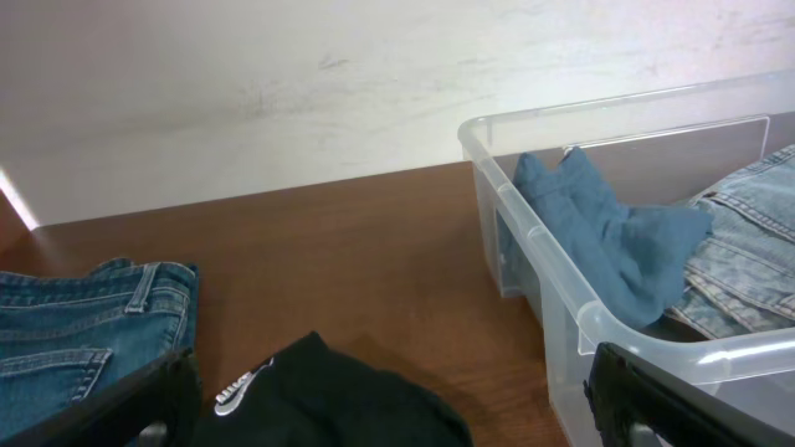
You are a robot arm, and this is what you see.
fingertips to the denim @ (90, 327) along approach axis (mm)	188
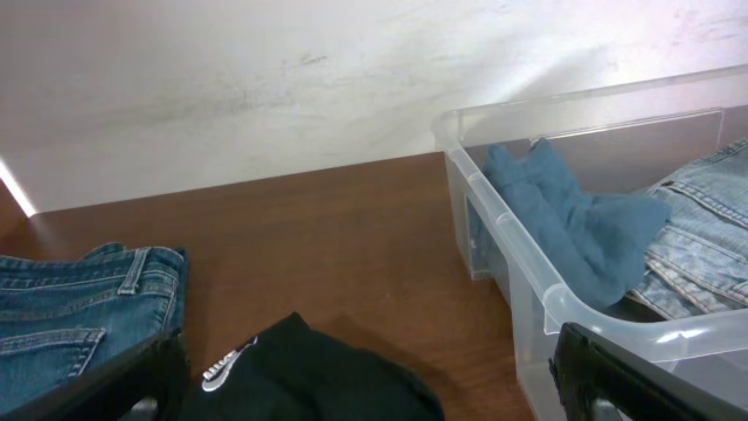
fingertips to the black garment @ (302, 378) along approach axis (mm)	97
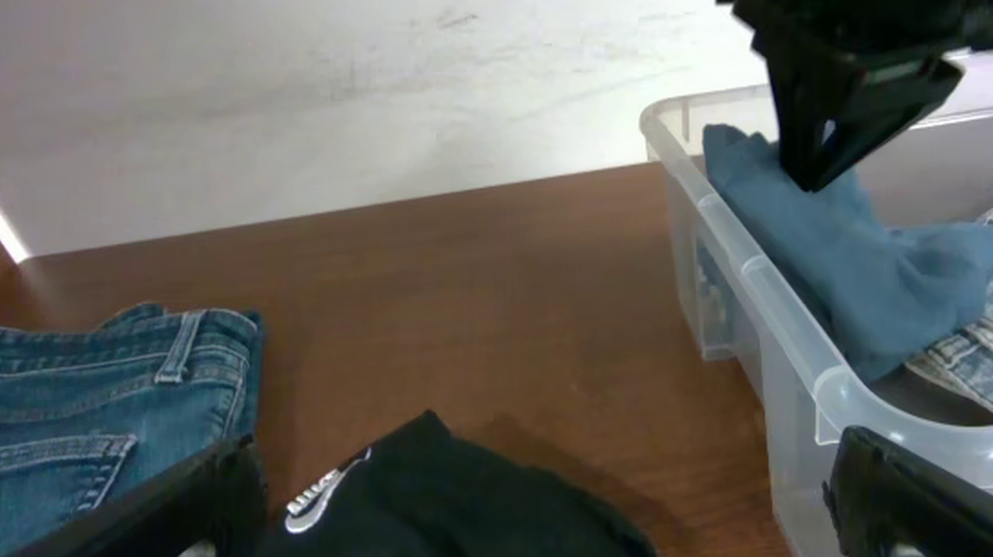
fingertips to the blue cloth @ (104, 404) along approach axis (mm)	187
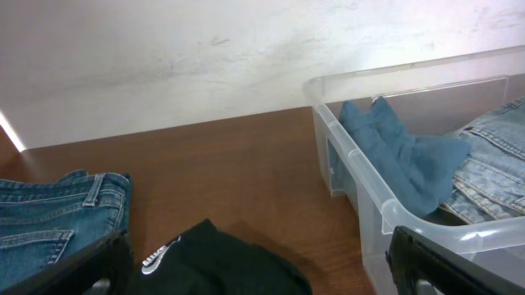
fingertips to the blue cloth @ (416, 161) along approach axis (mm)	187
